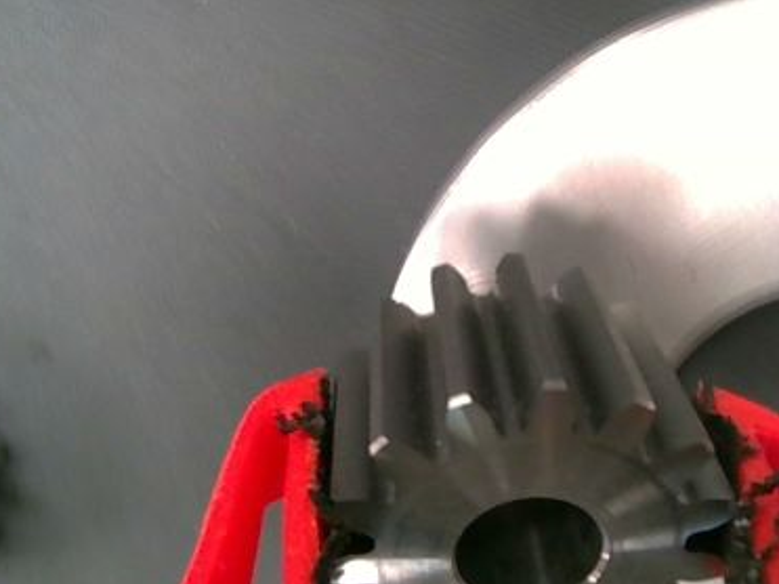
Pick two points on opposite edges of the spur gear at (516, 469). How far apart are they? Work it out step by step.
Real size ~ 3.8 cm
Edges: (333, 464), (725, 476)
Size in pixels = sqrt((725 - 333)**2 + (476 - 464)**2) = 392 px
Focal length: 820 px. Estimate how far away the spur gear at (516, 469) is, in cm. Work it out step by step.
Distance from the camera = focal length * real size / size in pixels = 820 * 3.8 / 392 = 7.9 cm
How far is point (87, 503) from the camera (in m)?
0.146
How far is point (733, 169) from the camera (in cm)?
11.7
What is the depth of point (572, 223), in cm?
12.0
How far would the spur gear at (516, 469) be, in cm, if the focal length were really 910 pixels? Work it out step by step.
Distance from the camera = focal length * real size / size in pixels = 910 * 3.8 / 392 = 8.8 cm
